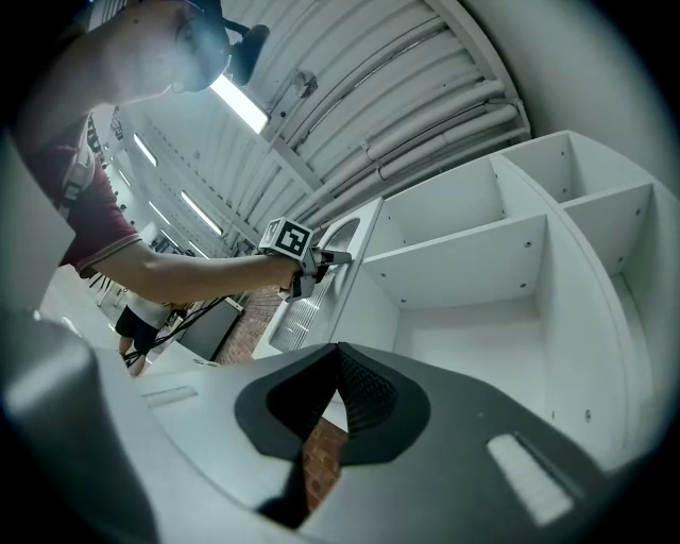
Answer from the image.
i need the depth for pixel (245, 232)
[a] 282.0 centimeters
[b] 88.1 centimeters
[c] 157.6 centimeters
a
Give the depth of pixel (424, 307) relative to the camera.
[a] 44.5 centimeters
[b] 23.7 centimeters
a
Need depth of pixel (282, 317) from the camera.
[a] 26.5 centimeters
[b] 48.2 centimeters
b
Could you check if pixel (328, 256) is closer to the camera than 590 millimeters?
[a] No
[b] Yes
b
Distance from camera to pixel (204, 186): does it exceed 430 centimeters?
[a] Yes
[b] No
b
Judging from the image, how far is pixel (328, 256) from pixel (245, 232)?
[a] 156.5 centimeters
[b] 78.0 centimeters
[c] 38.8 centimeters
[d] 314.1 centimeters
d
